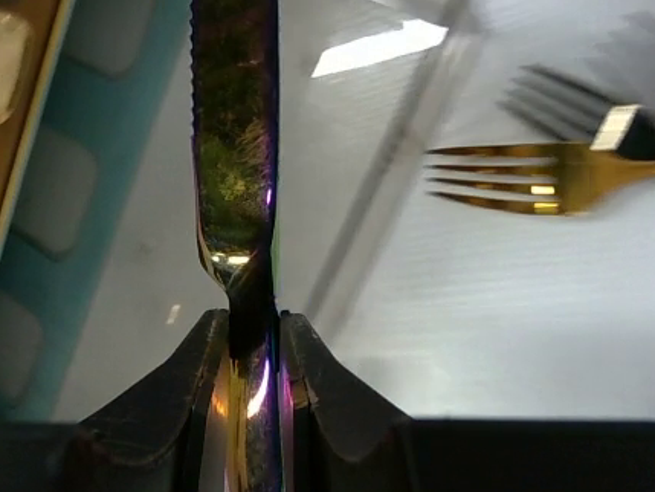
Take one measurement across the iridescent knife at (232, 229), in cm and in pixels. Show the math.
True span ≈ 1.6 cm
Edge pixels: (199, 230), (272, 228)
Apparent span = sqrt((272 - 199)^2 + (230 - 228)^2) = 73 px
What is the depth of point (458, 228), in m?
0.25
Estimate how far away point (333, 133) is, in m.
0.27
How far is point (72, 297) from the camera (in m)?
0.35
